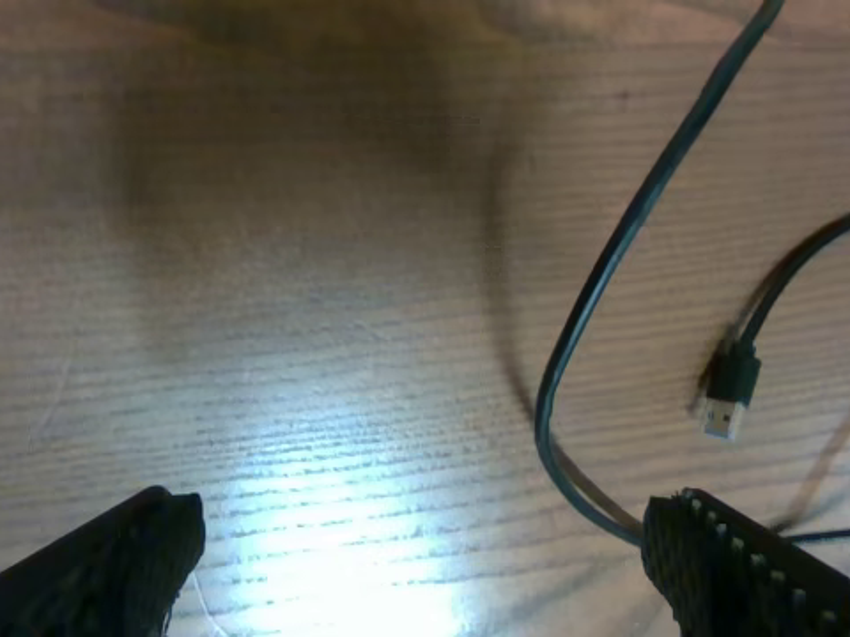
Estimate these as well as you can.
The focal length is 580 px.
How far is the plug @ 726,388 from where the fingertips are? A rough figure will do. Tell me briefly.
Answer:
I'd put it at 160 mm.
